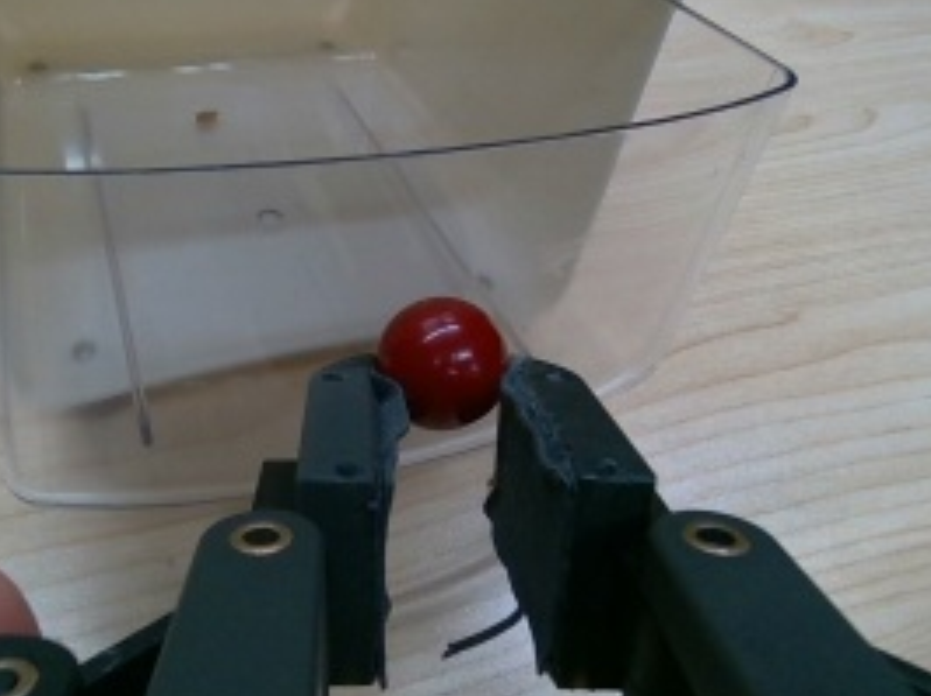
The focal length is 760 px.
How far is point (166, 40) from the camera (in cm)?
28.1
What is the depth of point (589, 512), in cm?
7.8
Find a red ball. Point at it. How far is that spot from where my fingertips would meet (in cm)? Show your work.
Where the fingertips would meet: at (432, 423), depth ≈ 11.2 cm
Red ball: at (442, 351), depth ≈ 10.5 cm
Forward = object depth − fingertip depth = 10.5 − 11.2 = -0.7 cm
Right of the fingertips ≈ 0.1 cm
Down from the fingertips ≈ -1.0 cm
Straight-line distance = √(forward² + right² + down²) = √((-0.7)² + 0.1² + (-1.0)²) = 1.2 cm
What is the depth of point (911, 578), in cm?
16.9
